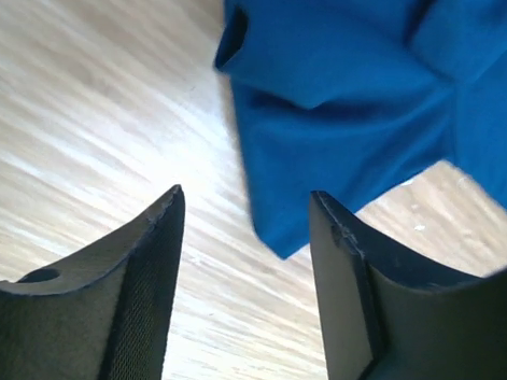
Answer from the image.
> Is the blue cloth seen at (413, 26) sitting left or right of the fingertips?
right
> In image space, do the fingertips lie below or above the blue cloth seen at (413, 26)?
below
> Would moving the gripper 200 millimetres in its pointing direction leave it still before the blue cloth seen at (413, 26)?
no
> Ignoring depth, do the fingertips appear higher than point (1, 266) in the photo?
yes
